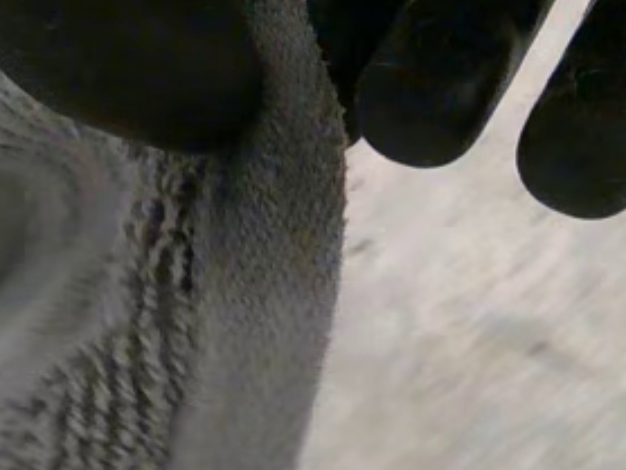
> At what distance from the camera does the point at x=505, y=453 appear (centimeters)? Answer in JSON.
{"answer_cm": 50.9}
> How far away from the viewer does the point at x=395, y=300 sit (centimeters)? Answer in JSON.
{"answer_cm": 54.9}
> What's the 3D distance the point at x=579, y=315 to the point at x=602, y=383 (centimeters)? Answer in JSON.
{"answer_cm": 4.1}
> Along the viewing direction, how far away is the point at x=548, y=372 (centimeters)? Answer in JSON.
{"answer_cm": 51.9}
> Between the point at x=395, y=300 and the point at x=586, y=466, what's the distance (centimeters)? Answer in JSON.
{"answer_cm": 14.5}
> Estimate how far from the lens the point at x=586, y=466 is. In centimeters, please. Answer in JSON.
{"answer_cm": 50.0}
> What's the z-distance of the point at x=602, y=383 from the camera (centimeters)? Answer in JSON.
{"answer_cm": 51.2}
